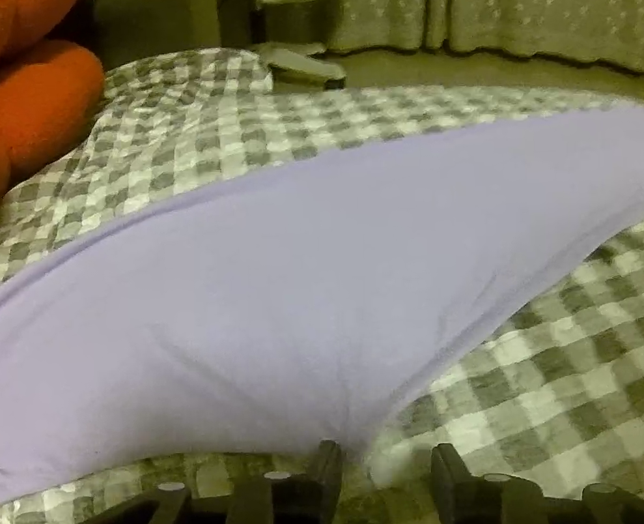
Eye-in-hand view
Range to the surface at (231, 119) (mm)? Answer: The estimated depth of the surface at (231, 119) from the camera is 389 mm.
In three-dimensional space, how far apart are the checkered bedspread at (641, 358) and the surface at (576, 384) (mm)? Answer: Measured point to point, the checkered bedspread at (641, 358) and the surface at (576, 384) are 43 mm apart.
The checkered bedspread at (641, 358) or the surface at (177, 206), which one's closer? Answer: Comparing how far the surface at (177, 206) and the checkered bedspread at (641, 358) are from the camera, the nearer is the checkered bedspread at (641, 358).
